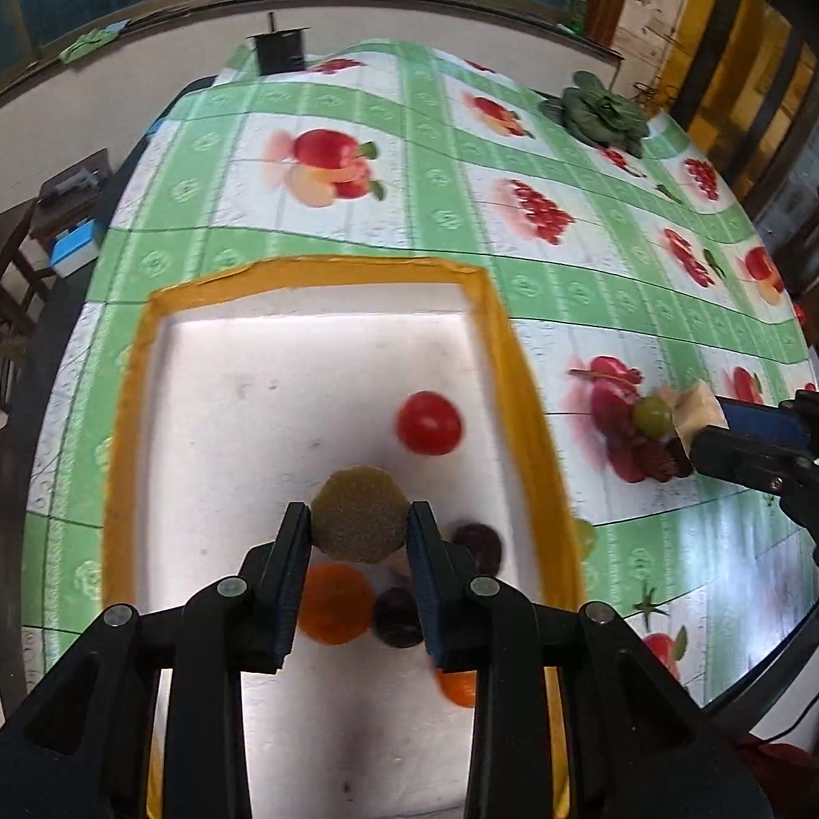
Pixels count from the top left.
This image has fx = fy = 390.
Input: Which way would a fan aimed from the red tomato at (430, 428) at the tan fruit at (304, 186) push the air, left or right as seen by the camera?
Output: left
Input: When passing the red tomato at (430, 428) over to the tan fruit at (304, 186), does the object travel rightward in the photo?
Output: no
